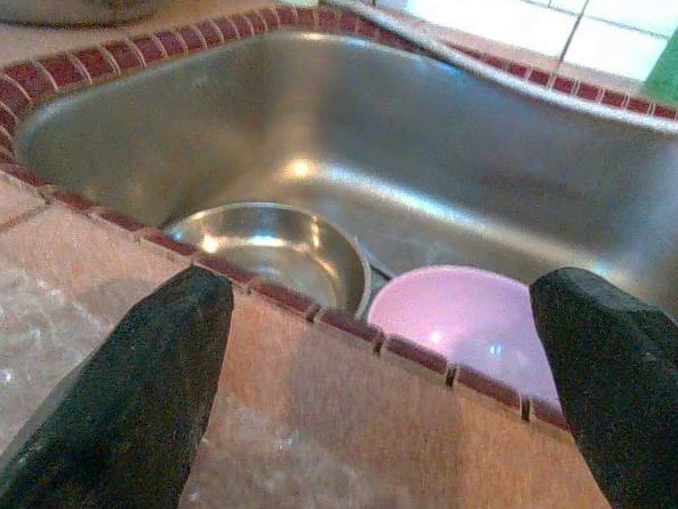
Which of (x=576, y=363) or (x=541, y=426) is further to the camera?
(x=541, y=426)

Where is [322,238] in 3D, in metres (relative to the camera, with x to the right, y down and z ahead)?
(-0.012, -0.012, 0.340)

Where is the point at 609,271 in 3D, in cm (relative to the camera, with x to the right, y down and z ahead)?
(22.9, 1.4, 38.2)

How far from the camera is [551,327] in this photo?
0.303 ft

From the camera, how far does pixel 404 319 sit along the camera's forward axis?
11.10 inches

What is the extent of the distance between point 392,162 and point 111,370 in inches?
15.35

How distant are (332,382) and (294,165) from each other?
0.337m

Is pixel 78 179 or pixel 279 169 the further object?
pixel 279 169

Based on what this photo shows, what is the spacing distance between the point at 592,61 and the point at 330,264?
1.011 ft

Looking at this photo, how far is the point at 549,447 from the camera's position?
10.6 centimetres

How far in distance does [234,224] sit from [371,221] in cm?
12.7

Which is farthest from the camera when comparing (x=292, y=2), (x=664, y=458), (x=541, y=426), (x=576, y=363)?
(x=292, y=2)

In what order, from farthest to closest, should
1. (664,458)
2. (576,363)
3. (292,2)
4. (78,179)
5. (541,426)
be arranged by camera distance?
(292,2), (78,179), (541,426), (576,363), (664,458)

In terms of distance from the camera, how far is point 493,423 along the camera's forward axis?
4.30 inches

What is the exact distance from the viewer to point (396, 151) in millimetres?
424

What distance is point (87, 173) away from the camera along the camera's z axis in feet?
0.811

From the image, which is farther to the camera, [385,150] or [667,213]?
[385,150]

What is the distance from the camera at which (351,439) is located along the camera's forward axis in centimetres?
10.0

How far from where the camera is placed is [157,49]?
0.280 meters

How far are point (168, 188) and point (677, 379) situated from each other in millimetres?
312

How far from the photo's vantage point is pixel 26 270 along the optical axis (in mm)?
121

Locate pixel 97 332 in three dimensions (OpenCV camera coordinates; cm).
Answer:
(-5.7, 1.8, 10.9)

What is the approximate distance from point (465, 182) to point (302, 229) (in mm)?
163
